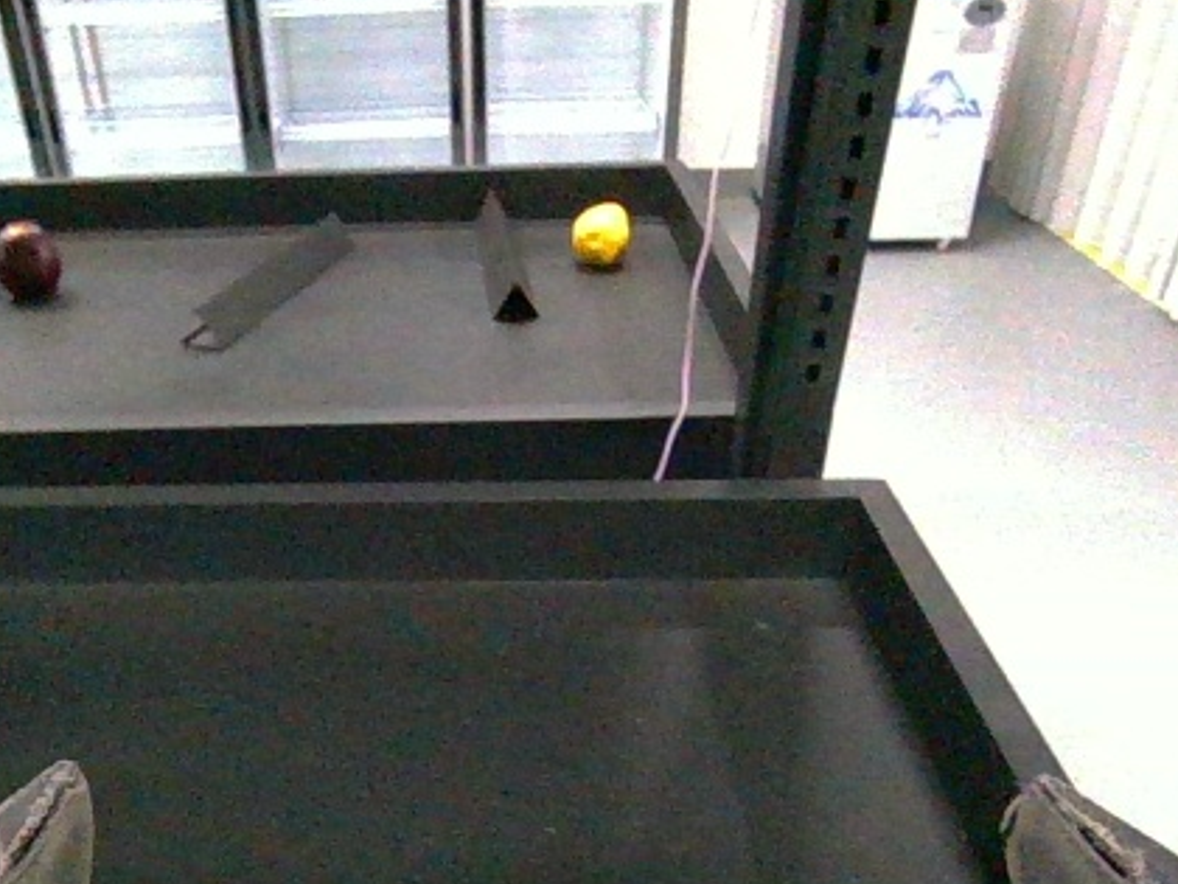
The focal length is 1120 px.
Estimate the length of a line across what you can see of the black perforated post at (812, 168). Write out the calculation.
True size ≈ 7.0 cm
Endpoints: (769, 160), (879, 182)
Size in the image = √((879 − 769)² + (182 − 160)²) = 112 px
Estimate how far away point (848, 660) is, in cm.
75.1
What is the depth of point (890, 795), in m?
0.646
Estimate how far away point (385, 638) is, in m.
0.777
